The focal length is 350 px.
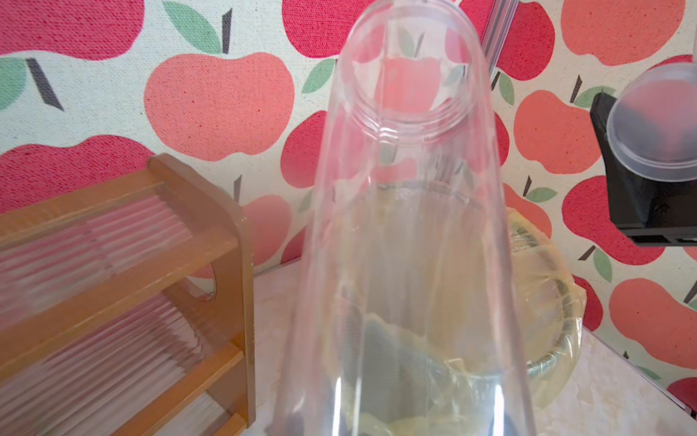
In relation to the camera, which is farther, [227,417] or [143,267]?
[227,417]

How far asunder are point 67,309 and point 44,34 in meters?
0.268

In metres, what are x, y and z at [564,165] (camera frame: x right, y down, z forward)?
(0.440, -0.100, 0.656)

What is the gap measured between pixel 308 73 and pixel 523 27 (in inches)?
18.11

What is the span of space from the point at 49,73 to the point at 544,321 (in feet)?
1.625

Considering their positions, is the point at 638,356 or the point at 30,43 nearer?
the point at 30,43

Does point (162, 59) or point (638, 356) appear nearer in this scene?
point (162, 59)

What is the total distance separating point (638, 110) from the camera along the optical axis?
15.0cm

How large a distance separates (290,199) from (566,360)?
1.573 feet

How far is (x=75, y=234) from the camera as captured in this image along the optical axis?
0.807 feet

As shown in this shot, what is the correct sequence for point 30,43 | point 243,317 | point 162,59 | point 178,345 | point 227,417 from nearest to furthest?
point 243,317, point 30,43, point 162,59, point 227,417, point 178,345

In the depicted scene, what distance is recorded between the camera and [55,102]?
37.4cm

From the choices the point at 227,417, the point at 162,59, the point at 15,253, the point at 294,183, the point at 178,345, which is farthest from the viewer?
the point at 294,183

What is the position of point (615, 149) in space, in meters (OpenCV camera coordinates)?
(0.137, -0.033, 0.162)

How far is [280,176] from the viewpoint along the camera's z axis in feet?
1.928

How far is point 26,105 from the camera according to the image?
364 millimetres

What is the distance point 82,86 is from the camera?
38.0 cm

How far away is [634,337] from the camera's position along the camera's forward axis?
0.621m

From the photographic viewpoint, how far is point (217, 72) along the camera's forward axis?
1.484ft

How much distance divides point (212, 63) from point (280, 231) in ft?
0.927

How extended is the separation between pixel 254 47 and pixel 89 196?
0.902 ft

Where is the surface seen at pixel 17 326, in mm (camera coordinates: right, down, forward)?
(-158, 50, 192)

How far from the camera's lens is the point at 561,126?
0.645 metres
